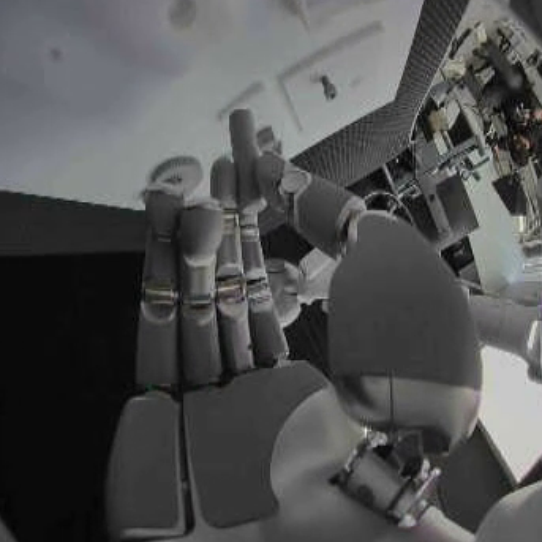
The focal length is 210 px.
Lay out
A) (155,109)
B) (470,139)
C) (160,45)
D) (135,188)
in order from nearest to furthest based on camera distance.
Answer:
(160,45), (155,109), (135,188), (470,139)

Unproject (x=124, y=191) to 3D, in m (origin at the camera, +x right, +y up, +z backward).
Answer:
(-0.173, 0.068, -0.208)

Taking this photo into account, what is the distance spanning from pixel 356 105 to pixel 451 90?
3.960 ft

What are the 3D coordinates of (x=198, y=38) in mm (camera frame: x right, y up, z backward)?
(-53, 121, -103)

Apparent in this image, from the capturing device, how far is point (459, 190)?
89.4 centimetres

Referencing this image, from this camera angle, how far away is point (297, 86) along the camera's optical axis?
0.570 ft

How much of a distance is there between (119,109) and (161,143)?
0.058 m

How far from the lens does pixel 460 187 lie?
0.888m

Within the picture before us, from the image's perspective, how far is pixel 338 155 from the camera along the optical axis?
0.399 m

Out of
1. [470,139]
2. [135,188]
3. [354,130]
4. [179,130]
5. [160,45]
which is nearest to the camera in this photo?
[160,45]

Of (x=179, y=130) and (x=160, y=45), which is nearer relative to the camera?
(x=160, y=45)

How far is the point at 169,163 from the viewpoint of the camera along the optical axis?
0.205m

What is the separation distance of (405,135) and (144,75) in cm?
56.4

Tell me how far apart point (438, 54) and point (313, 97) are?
0.212 m

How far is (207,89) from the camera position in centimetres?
14.6

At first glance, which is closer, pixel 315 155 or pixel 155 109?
pixel 155 109

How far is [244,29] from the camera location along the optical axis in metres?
0.108

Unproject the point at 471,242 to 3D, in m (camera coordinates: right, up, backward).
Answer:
(2.716, 0.230, -2.060)

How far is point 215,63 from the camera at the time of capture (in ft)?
0.417

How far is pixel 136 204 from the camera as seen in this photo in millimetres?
242

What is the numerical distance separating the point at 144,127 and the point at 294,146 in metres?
0.213

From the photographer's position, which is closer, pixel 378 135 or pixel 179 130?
pixel 179 130

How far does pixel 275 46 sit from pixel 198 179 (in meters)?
0.151
